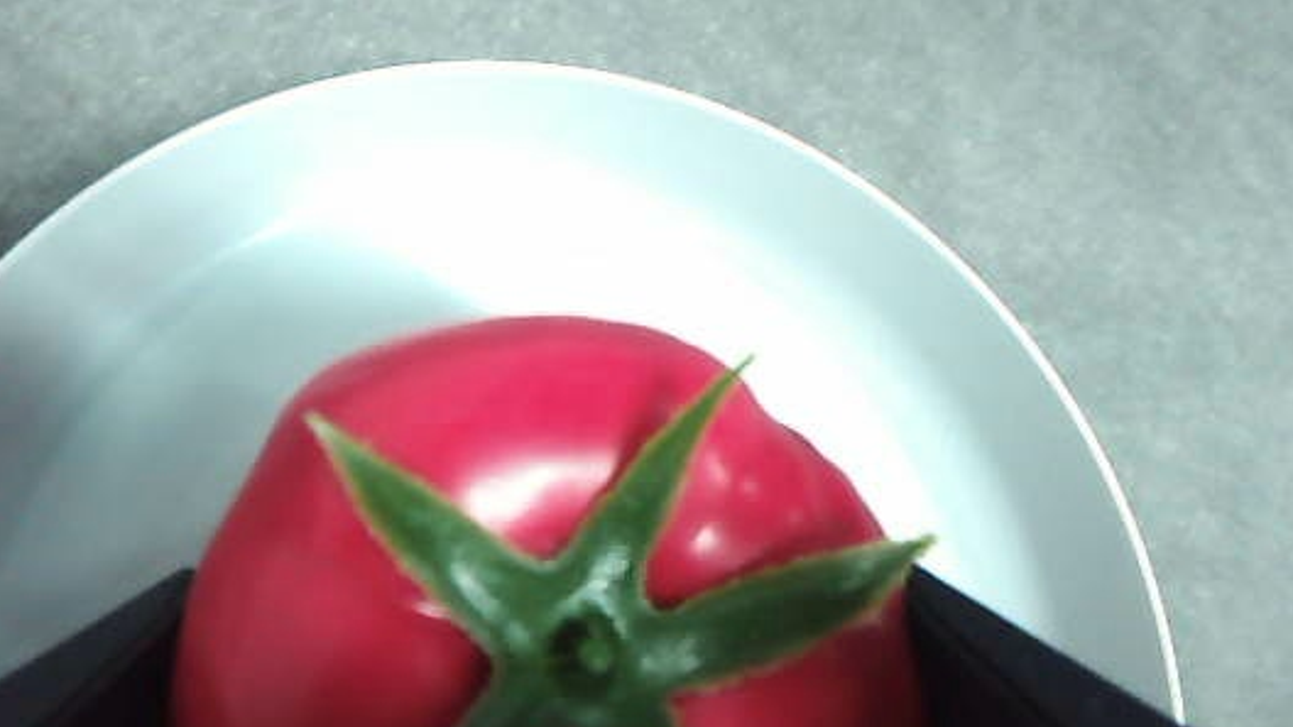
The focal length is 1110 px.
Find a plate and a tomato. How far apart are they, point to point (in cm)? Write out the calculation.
Plate: at (57, 454), depth ≈ 15.8 cm
Tomato: at (542, 632), depth ≈ 8.6 cm
Gap in the image plane ≈ 6.9 cm
Depth gap = 15.8 - 8.6 = 7.2 cm
Total distance = √(gap in the image plane² + depth gap²) = √(6.9² + 7.2²) = 10.0 cm
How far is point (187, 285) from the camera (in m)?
0.169
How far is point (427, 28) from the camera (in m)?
0.201
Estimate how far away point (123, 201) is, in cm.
16.2
